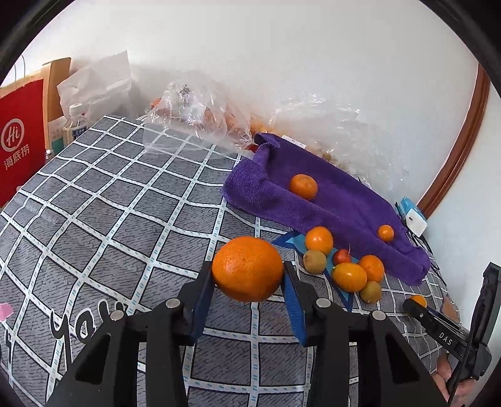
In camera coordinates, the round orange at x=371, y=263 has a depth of 7.4 inches.
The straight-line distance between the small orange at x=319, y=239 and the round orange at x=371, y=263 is 3.1 inches.
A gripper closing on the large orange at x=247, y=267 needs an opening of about 1.6 inches.
